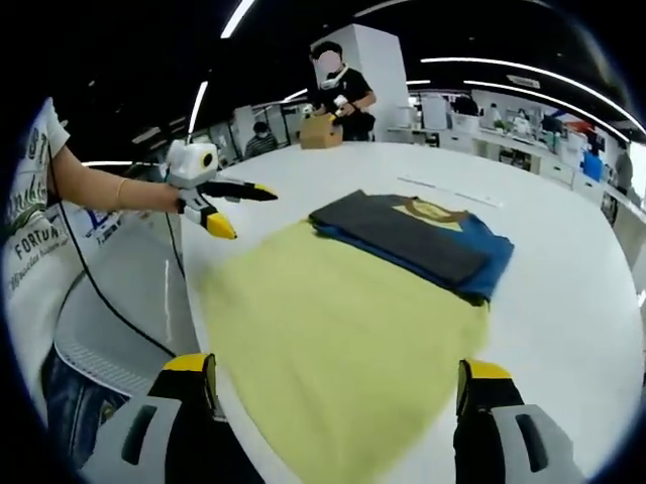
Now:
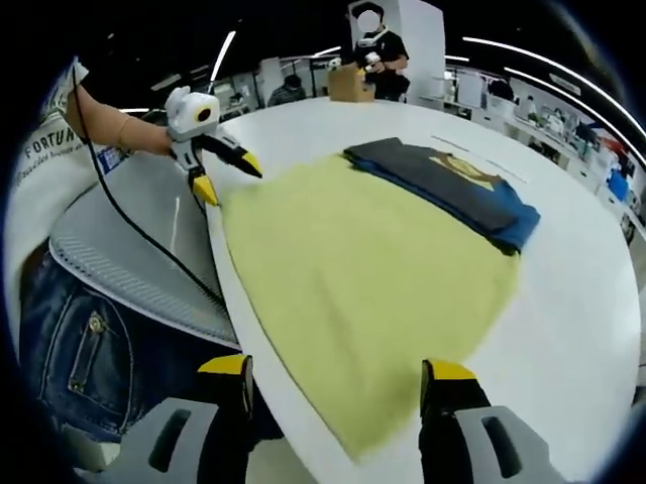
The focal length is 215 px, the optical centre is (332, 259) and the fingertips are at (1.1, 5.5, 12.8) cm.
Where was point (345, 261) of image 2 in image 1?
[311, 344]
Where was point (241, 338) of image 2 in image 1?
[225, 412]
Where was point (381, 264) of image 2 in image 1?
[344, 343]
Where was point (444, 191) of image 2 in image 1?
[408, 247]
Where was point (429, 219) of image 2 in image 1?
[394, 283]
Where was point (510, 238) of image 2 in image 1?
[478, 287]
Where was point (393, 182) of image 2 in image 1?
[357, 246]
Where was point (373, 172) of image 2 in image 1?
[338, 238]
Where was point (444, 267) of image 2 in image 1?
[407, 336]
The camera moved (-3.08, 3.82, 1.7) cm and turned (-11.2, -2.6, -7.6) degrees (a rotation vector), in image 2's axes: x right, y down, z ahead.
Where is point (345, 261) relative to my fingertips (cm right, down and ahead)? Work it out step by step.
Same point in image 1: (311, 344)
Lens distortion: too large to triangulate
Depth ≈ 19.4 cm
Right of the camera = (x − centre x) × depth ÷ focal length = (345 − 332) × 19.4 ÷ 215 = 1.2 cm
Down from the camera = (y − centre y) × depth ÷ focal length = (261 − 259) × 19.4 ÷ 215 = 0.2 cm
From the fingertips = (right, down, depth) − fingertips = (1.2, 0.2, 19.4) − (1.1, 5.5, 12.8) = (0.1, -5.3, 6.6) cm
Between the fingers? no
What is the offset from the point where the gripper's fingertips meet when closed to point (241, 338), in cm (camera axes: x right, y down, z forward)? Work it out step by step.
Same point in image 1: (225, 412)
Lens distortion: too large to triangulate
Depth ≈ 15.1 cm
Right of the camera ≈ -7.2 cm
Down from the camera ≈ 6.2 cm
From the fingertips = (right, down, depth) − fingertips = (-7.2, 6.2, 15.1) − (1.1, 5.5, 12.8) = (-8.3, 0.7, 2.3) cm
Between the fingers? no
